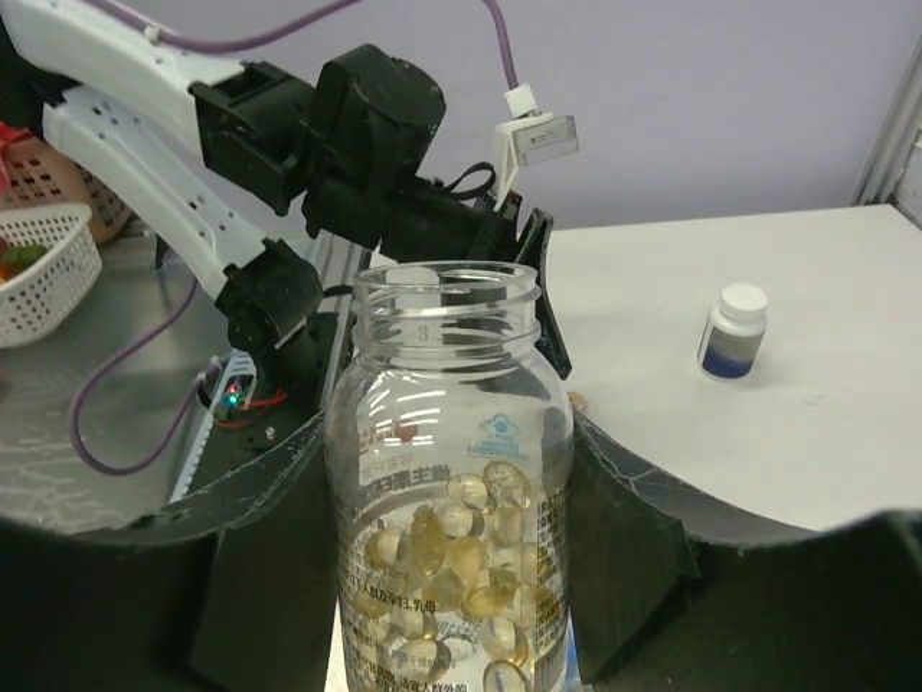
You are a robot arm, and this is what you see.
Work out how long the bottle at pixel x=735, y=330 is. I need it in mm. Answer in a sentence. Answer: The real-world length of the bottle at pixel x=735, y=330 comes to approximately 92 mm.
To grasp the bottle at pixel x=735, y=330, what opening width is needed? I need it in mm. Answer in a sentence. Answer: In reality, the bottle at pixel x=735, y=330 is 48 mm wide.
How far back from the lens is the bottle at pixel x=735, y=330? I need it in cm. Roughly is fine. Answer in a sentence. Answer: The bottle at pixel x=735, y=330 lies at roughly 50 cm from the camera.
